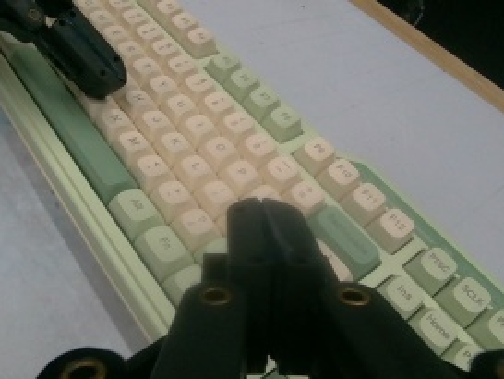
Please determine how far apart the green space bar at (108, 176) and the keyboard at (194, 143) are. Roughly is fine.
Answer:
2 in
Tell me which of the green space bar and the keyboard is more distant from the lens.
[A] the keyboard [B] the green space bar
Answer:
A
